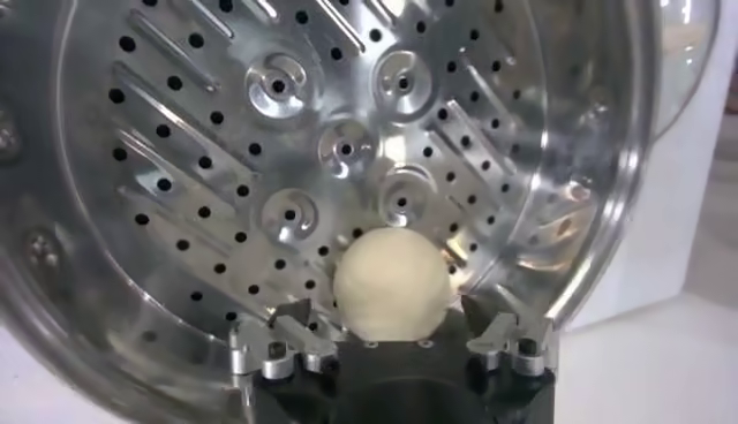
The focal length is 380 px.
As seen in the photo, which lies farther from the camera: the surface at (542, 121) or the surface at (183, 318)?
The surface at (542, 121)
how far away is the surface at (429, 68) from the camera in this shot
Approx. 22.5 cm
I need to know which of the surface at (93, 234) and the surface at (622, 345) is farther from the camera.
The surface at (622, 345)
